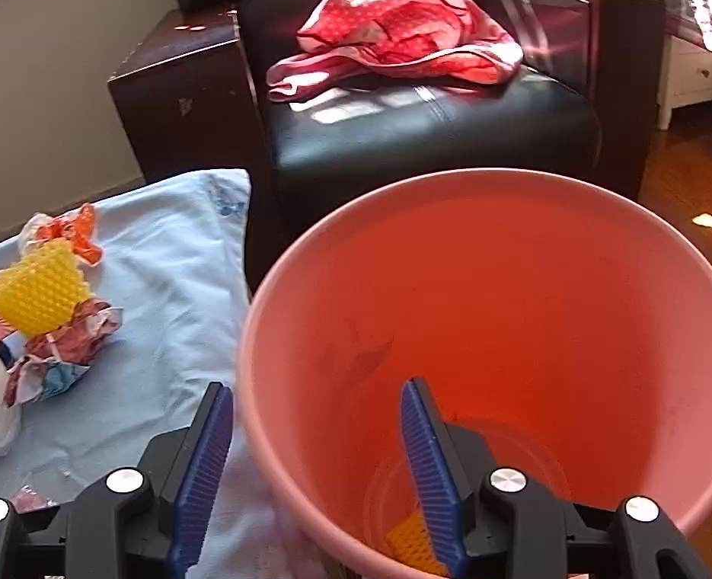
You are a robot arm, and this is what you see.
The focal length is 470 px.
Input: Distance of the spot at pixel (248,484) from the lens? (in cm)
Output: 18 cm.
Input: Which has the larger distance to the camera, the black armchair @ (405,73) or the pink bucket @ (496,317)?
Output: The black armchair.
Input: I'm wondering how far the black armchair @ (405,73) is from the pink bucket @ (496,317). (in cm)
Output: 61 cm.
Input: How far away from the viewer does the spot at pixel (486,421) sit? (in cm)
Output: 37 cm.
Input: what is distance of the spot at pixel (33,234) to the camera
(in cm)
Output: 29 cm.
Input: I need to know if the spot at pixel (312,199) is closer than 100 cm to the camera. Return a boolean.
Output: True
